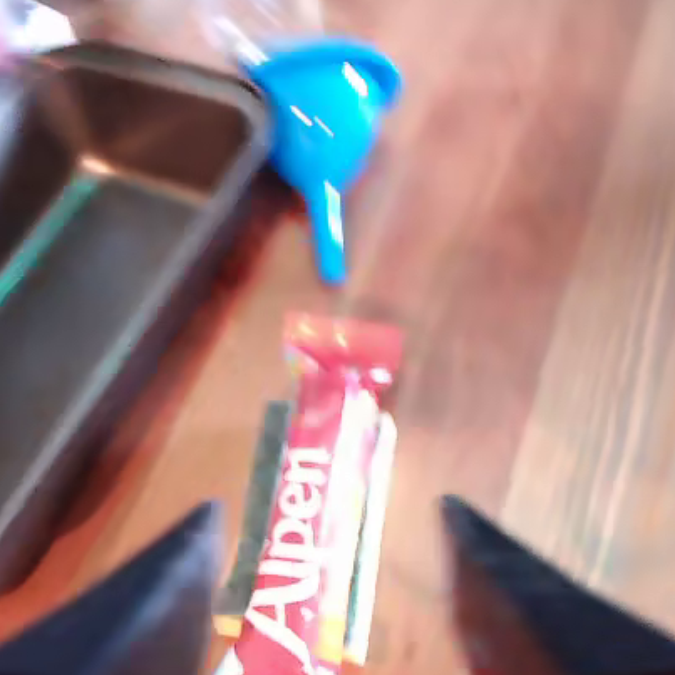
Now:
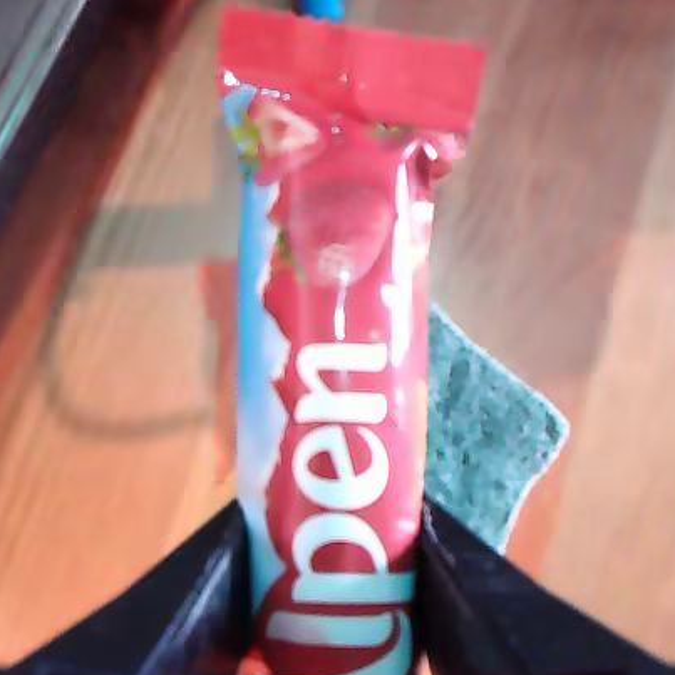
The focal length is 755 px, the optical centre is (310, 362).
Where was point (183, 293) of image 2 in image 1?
[232, 434]
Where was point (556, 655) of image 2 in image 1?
on the gripper
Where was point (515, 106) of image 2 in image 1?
[450, 322]
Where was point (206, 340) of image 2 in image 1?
[243, 462]
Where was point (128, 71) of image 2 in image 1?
[215, 309]
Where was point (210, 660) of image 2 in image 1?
on the gripper
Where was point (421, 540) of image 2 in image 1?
on the gripper
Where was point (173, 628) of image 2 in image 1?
on the gripper
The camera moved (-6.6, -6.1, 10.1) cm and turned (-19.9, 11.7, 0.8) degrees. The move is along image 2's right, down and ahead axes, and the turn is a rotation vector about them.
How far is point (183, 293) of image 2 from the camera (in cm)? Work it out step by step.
Same point in image 1: (232, 434)
Lens distortion: small
With the camera's turn undone = (232, 434) rotated by (19.9, -11.7, -0.8) degrees = (63, 166)
Shift in y = 166 - 293 = -127 px
Pixels from centre = 166 - 362 = -196 px
Depth = (focal length * move down - pixels from centre * move ahead) / shift = (755 * (-6.1) - (-196) * 10.1) / (-127) = (-4605.5 - (-1979.6)) / (-127) = -2625.9 / (-127) = 20.7 cm
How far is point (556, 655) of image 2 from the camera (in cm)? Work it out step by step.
Same point in image 1: it moves with the camera, so can't triangulate
Depth ≈ 8.0 cm
